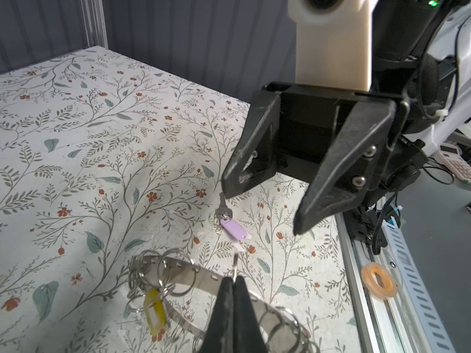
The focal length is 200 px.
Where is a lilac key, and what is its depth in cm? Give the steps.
Pixel: (230, 225)
Edge pixels: (223, 219), (244, 238)
Span in pixels = √((244 - 223)² + (238 - 219)²) = 28 px
Physical span ≈ 4.1 cm
Depth = focal length · physical span / span in pixels = 200 · 4.1 / 28 = 29.3 cm
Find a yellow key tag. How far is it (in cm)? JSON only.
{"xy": [158, 322], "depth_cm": 20.4}
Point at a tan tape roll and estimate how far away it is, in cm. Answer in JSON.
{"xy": [385, 291], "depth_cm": 29.4}
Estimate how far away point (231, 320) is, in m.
0.069
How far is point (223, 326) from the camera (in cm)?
6.6
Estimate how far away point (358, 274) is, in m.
0.313
